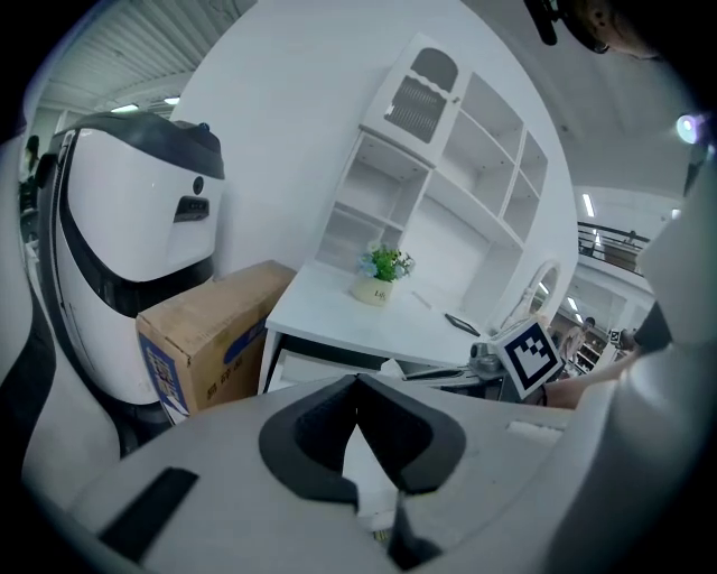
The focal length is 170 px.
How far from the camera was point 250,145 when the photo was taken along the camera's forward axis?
56.5 centimetres

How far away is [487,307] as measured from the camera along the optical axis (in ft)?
2.72

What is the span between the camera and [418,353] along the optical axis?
0.32 meters

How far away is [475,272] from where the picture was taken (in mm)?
964

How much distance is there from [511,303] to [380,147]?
1523 millimetres

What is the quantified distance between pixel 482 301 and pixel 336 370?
37.40 inches

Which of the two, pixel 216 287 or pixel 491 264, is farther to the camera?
pixel 491 264

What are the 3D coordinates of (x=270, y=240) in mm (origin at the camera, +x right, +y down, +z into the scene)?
(-415, -229, 742)

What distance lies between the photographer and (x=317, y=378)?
0.37 metres

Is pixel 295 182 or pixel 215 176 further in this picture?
pixel 295 182

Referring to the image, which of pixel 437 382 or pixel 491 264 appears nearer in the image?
pixel 437 382

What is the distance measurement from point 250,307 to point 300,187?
1.927 feet

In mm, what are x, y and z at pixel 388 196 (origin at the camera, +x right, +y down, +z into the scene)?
(147, -435, 738)

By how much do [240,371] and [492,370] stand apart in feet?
1.85

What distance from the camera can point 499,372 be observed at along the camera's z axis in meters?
0.13

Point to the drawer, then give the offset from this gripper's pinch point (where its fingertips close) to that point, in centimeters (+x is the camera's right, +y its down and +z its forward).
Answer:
[319,366], offset (-9.2, 12.1, 24.4)

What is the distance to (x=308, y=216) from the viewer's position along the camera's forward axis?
73.0 centimetres

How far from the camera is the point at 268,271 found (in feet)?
2.00
